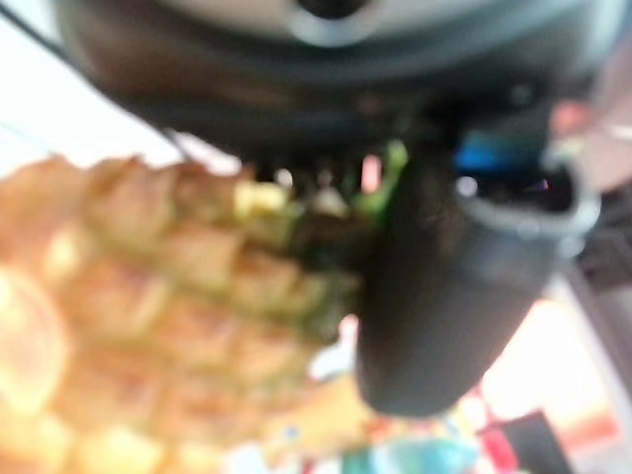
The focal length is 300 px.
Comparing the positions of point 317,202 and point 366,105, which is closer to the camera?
point 366,105

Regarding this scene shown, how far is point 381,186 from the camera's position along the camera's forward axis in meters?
0.075

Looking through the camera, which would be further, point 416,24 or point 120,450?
point 120,450

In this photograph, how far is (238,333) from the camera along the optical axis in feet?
0.214

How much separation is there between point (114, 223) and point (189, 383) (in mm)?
37

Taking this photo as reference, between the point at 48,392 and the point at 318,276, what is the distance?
60 millimetres

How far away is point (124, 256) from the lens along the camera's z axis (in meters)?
0.061

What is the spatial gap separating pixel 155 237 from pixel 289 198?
3.1 cm

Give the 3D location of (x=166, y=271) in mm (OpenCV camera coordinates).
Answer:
(-34, 5, 63)

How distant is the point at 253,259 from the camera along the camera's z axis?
0.068m

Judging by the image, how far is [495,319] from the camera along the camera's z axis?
50 mm

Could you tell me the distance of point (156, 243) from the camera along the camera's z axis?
0.207ft

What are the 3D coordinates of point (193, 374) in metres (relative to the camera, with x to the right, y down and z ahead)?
(-0.029, 0.027, 0.064)

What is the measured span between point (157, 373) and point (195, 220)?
0.033m

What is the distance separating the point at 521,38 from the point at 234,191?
2.39 inches

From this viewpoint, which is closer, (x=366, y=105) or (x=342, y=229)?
(x=366, y=105)

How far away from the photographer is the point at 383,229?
62 mm

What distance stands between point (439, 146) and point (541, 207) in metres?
0.019

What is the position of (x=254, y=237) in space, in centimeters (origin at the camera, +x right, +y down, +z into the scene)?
(-1.8, -0.3, 7.0)

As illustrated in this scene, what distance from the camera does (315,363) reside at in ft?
0.243

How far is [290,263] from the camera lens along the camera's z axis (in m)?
0.071
